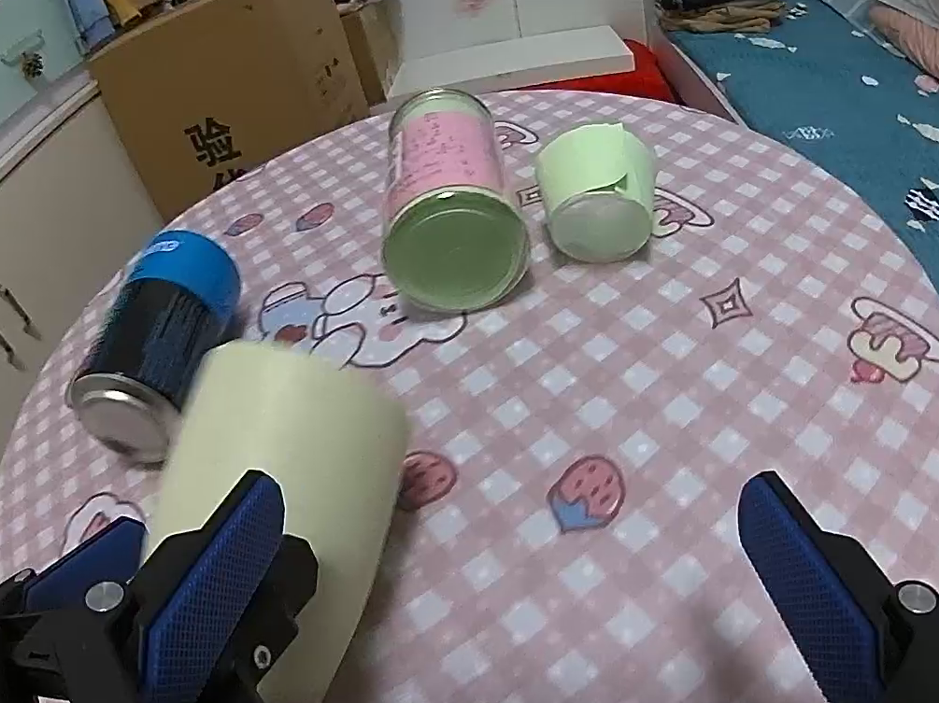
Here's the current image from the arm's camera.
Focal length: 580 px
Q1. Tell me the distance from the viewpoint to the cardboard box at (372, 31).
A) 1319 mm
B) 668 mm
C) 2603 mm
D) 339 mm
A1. A) 1319 mm

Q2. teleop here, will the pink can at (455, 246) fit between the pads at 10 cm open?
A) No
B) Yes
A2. B) Yes

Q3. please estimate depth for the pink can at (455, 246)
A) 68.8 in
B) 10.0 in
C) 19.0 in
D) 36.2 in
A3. B) 10.0 in

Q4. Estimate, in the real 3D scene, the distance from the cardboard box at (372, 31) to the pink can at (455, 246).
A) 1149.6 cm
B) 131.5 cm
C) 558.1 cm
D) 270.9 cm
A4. B) 131.5 cm

